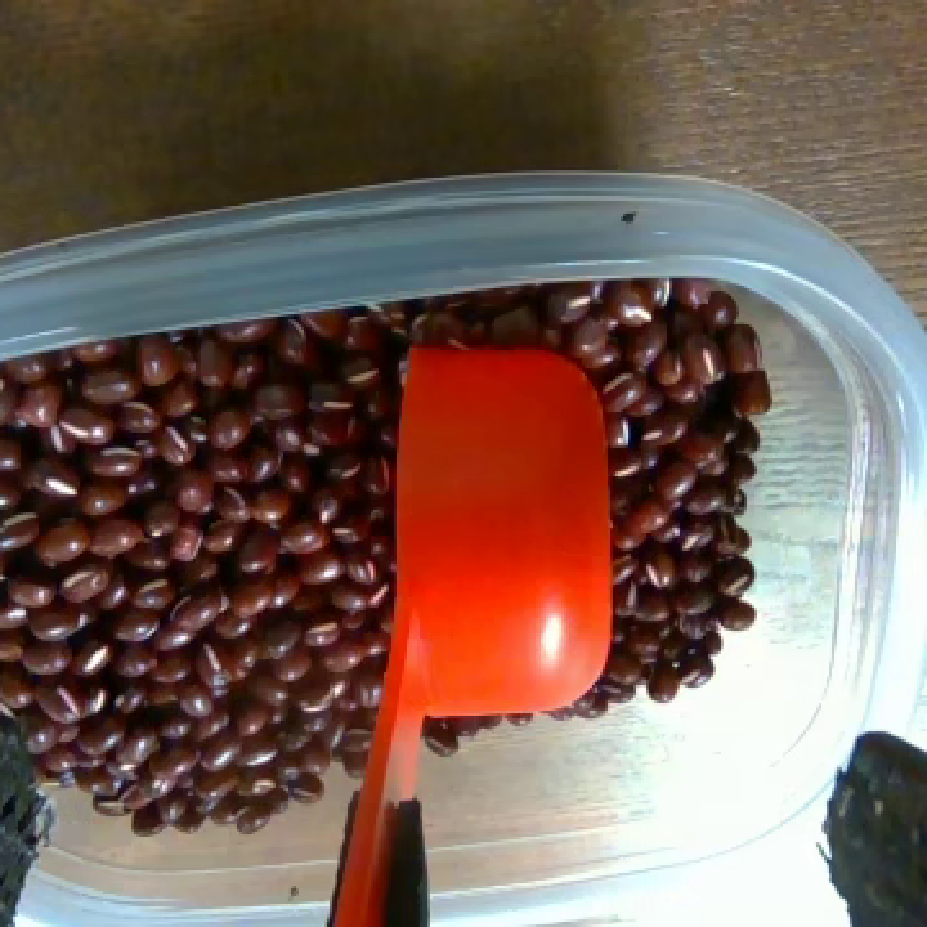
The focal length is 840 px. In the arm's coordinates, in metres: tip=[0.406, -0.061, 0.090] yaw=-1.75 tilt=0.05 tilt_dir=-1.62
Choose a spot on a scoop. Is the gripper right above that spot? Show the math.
Scoop: pixel (500, 634)
Spot straight below the gripper: (438, 662)
Gap right in the image ≈ 0.008 m
Gap up in the image ≈ 0.005 m
Image right, in the arm's axes = (cos(yaw), sin(yaw)) = (cos(-1.75), sin(-1.75)) = (-0.178, -0.984)
Image up, in the arm's axes = (-sin(yaw), cos(yaw)) = (0.984, -0.178)
Move = gap right × image right + gap up × image up = 0.008 × (-0.178, -0.984) + 0.005 × (0.984, -0.178) = (0.003, -0.009) m
Goal = tip + move = (0.406, -0.061) + (0.003, -0.009) = (0.409, -0.070) m
Length of the move = √(0.003² + (-0.009)²) = 0.009 m
Lined up (within 0.02 m)? 0.009 < 0.02, so yes
